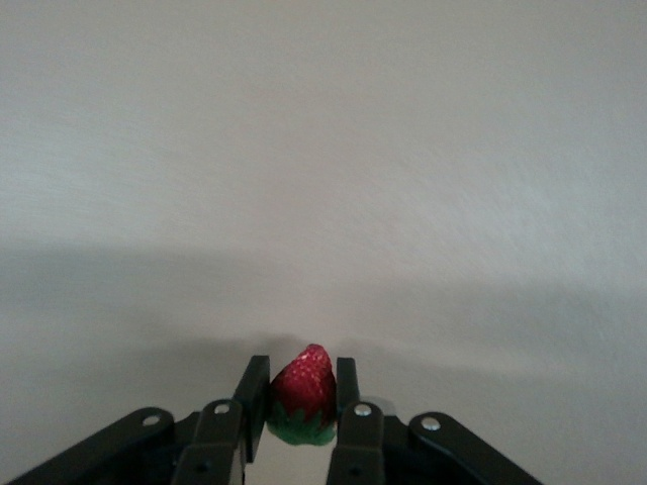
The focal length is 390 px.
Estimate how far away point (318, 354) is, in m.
0.15
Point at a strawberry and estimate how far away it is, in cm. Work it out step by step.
Pixel: (301, 391)
Edge pixels: (301, 352), (301, 443)
Apparent span = 443 - 352 = 91 px
Actual span ≈ 3.3 cm
Distance from the camera = focal length * actual span / apparent span = 390 * 3.3 / 91 = 14.1 cm
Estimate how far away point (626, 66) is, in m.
0.21
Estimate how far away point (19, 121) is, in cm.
19.5
